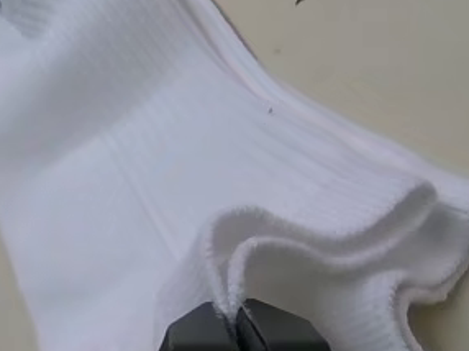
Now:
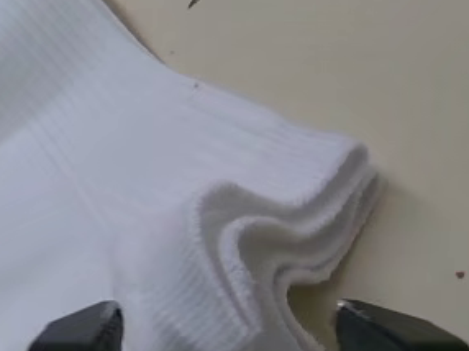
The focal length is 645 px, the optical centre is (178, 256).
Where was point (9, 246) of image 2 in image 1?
[103, 240]
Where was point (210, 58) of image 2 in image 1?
[317, 60]
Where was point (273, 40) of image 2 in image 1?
[385, 46]
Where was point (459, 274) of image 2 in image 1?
out of view
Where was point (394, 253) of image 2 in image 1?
out of view
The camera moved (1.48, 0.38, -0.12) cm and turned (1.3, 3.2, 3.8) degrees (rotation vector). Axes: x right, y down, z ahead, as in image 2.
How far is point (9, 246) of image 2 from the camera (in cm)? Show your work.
Same point in image 1: (103, 240)
Lens distortion: small
With the camera's turn undone = (103, 240) rotated by (-1.3, -3.2, -3.8) degrees = (66, 261)
Disparity in x = 66 - 9 = 57 px
Pixels from centre = 66 - 178 = -112 px
Depth = (focal length * move right - pixels from centre * move ahead) / disparity = (645 * 1.48 - (-112) * (-0.12)) / 57 = (954.6 - 13.44) / 57 = 941.16 / 57 = 16.5 cm
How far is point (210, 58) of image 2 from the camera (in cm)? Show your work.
Same point in image 1: (317, 60)
Lens distortion: small
With the camera's turn undone = (317, 60) rotated by (-1.3, -3.2, -3.8) degrees = (266, 70)
Disparity in x = 266 - 210 = 56 px
Pixels from centre = 266 - 178 = 88 px
Depth = (focal length * move right - pixels from centre * move ahead) / disparity = (645 * 1.48 - 88 * (-0.12)) / 56 = (954.6 - (-10.56)) / 56 = 965.16 / 56 = 17.2 cm
